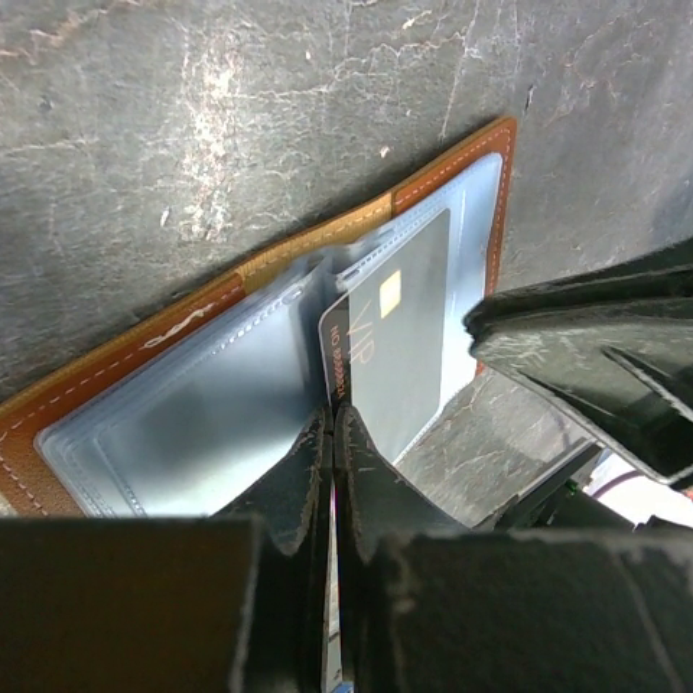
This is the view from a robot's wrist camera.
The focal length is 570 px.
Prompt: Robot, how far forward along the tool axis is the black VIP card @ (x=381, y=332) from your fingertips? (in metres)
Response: 0.018 m

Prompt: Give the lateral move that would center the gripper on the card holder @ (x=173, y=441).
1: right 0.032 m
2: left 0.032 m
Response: 2: left 0.032 m

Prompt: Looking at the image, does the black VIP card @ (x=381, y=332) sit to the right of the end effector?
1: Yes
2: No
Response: 1: Yes

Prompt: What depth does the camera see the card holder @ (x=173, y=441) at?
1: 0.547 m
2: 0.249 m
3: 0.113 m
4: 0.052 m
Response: 3: 0.113 m

